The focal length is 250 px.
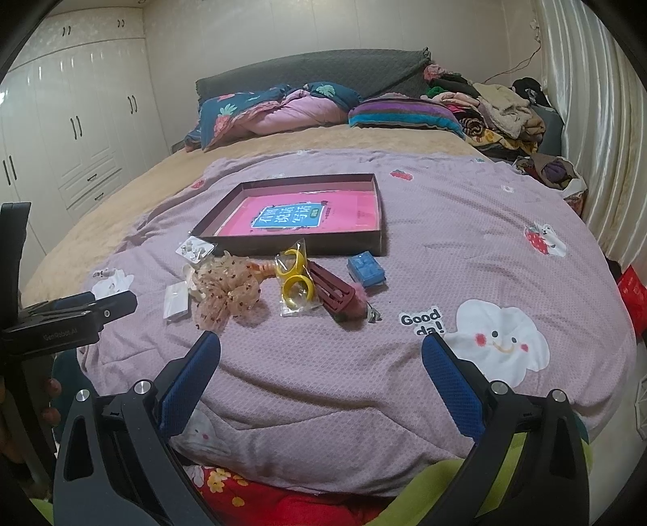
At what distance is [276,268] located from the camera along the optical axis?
30.7cm

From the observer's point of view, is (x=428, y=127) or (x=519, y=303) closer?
(x=519, y=303)

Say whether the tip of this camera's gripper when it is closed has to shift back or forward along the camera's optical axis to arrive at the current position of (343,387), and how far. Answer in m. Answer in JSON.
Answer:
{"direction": "forward", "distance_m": 0.072}

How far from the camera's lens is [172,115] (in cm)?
210.8

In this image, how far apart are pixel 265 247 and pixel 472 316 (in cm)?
28.6

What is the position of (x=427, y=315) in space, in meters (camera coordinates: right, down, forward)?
(0.115, 0.054, 0.249)

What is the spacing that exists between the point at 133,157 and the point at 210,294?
2.755 meters

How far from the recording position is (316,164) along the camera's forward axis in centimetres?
66.2

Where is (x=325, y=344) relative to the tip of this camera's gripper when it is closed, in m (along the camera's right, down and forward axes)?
(0.003, 0.041, 0.111)

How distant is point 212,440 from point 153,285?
259 mm

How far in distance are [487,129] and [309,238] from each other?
1.731m

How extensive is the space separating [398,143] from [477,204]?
56.9 cm

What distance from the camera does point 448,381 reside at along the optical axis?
0.083 m

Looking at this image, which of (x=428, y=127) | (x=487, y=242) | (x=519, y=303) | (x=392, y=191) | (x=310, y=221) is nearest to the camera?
(x=519, y=303)

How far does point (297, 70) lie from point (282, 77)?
14.5cm

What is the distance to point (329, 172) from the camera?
23.57 inches

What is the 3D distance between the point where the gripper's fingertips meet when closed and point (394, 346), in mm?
122

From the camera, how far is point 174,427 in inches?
2.39

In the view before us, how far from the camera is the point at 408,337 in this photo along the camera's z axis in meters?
0.231

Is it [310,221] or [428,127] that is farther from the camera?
[428,127]

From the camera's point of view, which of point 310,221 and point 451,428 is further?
point 310,221

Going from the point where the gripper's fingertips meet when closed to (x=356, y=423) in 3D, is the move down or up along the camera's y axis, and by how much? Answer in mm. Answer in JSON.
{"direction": "down", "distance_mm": 105}

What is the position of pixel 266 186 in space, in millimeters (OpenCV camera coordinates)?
(-124, -180, 532)

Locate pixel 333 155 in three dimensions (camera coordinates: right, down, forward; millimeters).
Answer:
(37, -344, 718)

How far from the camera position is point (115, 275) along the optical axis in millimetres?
377

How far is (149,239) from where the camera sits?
47.1cm

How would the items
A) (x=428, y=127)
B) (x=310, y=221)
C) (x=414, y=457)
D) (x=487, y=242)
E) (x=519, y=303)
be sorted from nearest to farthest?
(x=414, y=457)
(x=519, y=303)
(x=487, y=242)
(x=310, y=221)
(x=428, y=127)
